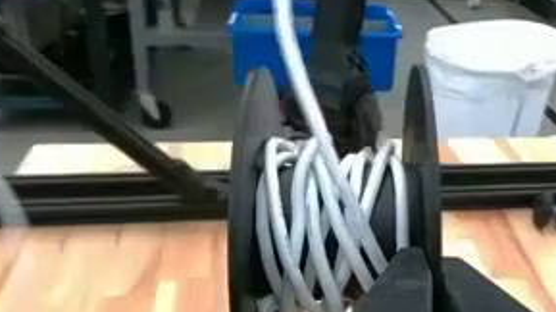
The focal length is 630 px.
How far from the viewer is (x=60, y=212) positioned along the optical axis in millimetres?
661

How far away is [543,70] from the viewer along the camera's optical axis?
1.684 metres

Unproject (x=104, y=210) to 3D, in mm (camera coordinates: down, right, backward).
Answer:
(56, -171, -662)

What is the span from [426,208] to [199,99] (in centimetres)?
276.0

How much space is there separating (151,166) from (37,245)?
0.128m

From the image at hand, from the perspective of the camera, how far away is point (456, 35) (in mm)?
1789

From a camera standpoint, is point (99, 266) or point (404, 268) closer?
point (404, 268)

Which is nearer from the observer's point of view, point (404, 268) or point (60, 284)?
point (404, 268)

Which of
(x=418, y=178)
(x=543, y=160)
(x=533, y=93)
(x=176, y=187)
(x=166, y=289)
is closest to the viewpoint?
(x=418, y=178)

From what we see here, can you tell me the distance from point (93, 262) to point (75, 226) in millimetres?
68

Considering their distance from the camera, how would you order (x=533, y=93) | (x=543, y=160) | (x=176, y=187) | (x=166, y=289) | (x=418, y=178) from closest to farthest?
1. (x=418, y=178)
2. (x=166, y=289)
3. (x=176, y=187)
4. (x=543, y=160)
5. (x=533, y=93)

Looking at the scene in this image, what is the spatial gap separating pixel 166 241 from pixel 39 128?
2.111 metres

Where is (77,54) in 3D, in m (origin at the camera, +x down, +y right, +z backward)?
(-0.406, -0.791, -2.676)

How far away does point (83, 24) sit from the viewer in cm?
265.7

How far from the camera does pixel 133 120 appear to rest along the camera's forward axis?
102.95 inches

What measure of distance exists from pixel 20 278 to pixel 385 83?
1.634 m

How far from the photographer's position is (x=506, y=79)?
5.405 ft

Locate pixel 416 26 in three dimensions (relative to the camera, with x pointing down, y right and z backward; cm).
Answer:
(-81.5, 87.5, -385.2)

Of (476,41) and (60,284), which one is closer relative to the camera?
(60,284)

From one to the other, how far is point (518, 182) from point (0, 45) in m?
0.552

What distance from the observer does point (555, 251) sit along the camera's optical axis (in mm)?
605

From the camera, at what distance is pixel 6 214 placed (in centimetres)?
66.1

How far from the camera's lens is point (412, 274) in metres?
0.093
